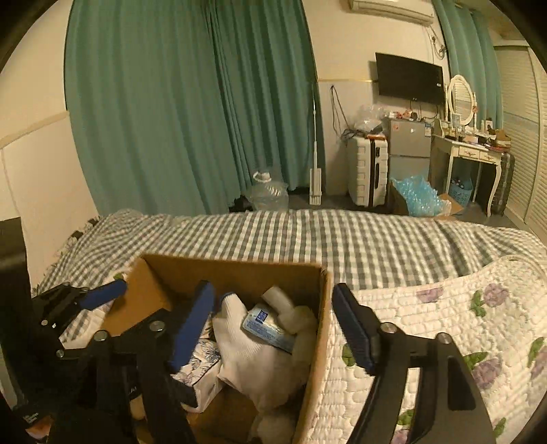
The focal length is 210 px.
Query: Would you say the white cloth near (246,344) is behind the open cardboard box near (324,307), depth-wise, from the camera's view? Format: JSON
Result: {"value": true}
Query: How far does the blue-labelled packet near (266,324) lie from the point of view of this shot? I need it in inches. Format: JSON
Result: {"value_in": 7.0}
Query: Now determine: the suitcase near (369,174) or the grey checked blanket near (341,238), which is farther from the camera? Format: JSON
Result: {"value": "suitcase"}
